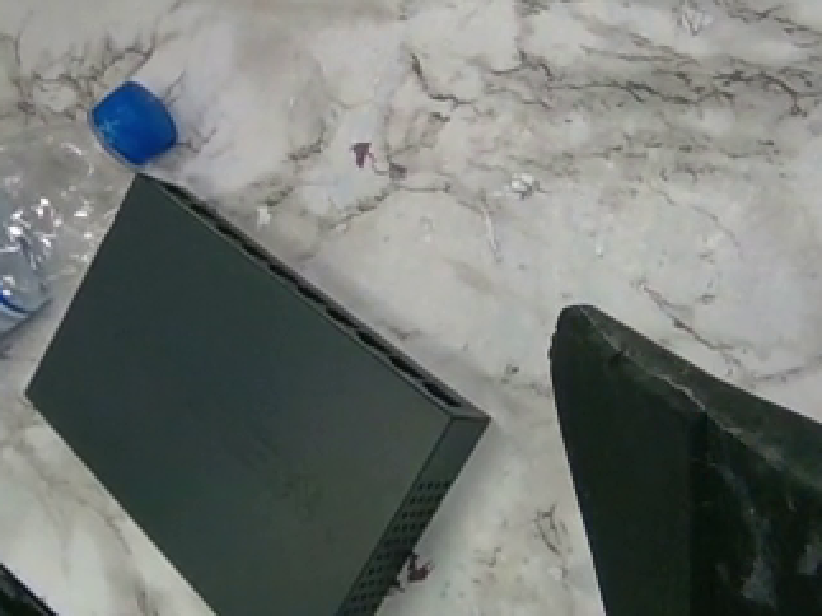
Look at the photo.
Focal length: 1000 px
If the goal is to get the blue cap near (131,118) farther from the photo's vertical midline, should I tap its right or left side?
right

If you read the image row by row starting at the bottom edge, which of the blue cap near (131,118) or the bottle near (8,230) comes up first?
the bottle

